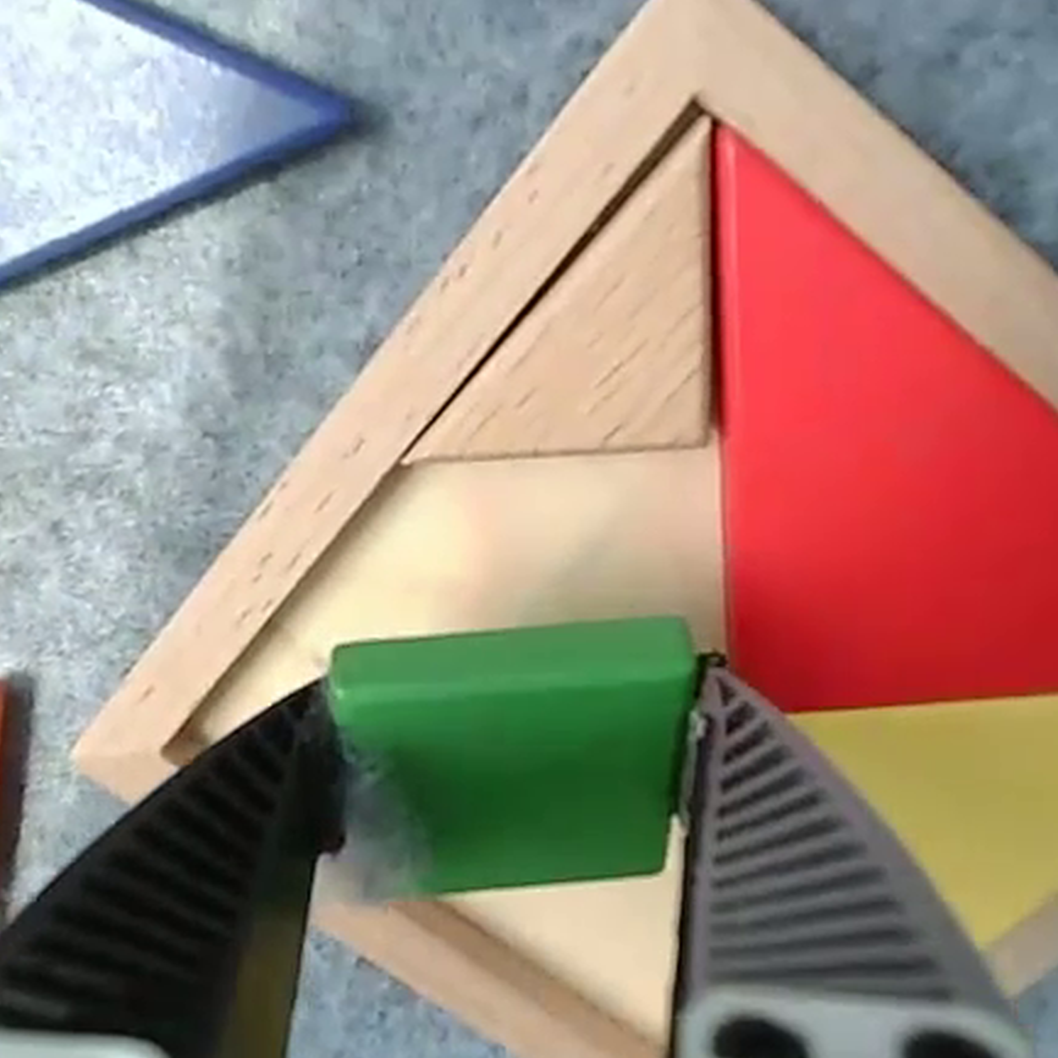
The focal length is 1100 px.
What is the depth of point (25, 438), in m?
0.14
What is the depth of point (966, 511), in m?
0.12
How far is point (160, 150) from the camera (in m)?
0.12
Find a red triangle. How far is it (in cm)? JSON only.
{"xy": [893, 477], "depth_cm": 12.2}
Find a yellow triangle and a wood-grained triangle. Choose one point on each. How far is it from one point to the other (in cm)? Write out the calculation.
Yellow triangle: pixel (966, 797), depth ≈ 13.7 cm
Wood-grained triangle: pixel (599, 331), depth ≈ 11.8 cm
Difference in the image plane ≈ 7.2 cm
Depth difference = 13.7 - 11.8 = 1.9 cm
Straight-line distance = √(difference in the image plane² + depth difference²) = √(7.2² + 1.9²) = 7.4 cm
